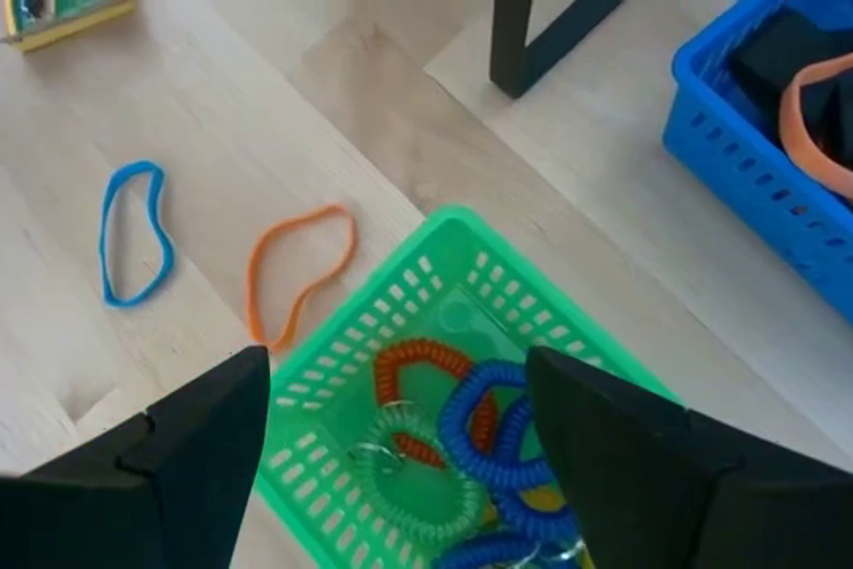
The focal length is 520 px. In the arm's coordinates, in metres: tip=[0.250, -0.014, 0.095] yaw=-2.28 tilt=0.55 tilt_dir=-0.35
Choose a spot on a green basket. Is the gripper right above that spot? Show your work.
Green basket: pixel (455, 291)
Spot straight below the gripper: (436, 367)
Error right in the picture: about 0.008 m
Error up in the picture: about 0.032 m
Picture right, in the arm's axes = (cos(yaw), sin(yaw)) = (cos(-2.28), sin(-2.28)) = (-0.651, -0.759)
Picture up, in the arm's axes = (-sin(yaw), cos(yaw)) = (0.759, -0.651)
Move = error right * picture right + error up * picture up = 0.008 * (-0.651, -0.759) + 0.032 * (0.759, -0.651) = (0.019, -0.027) m
New position = tip + move = (0.250, -0.014) + (0.019, -0.027) = (0.269, -0.041) m
Length of the move = sqrt(0.019^2 + (-0.027)^2) = 0.033 m
Lined up (within 0.02 m)? 0.033 >= 0.02, so no
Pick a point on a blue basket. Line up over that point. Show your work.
Blue basket: pixel (792, 211)
Spot straight below the gripper: (436, 367)
Error right in the picture: about 0.121 m
Error up in the picture: about 0.052 m
Picture right, in the arm's axes = (cos(yaw), sin(yaw)) = (cos(-2.28), sin(-2.28)) = (-0.651, -0.759)
Picture up, in the arm's axes = (-sin(yaw), cos(yaw)) = (0.759, -0.651)
Move = error right * picture right + error up * picture up = 0.121 * (-0.651, -0.759) + 0.052 * (0.759, -0.651) = (-0.039, -0.126) m
New position = tip + move = (0.250, -0.014) + (-0.039, -0.126) = (0.211, -0.140) m
Length of the move = sqrt((-0.039)^2 + (-0.126)^2) = 0.132 m
Lined up to begin with (within 0.02 m)? 0.132 >= 0.02, so no
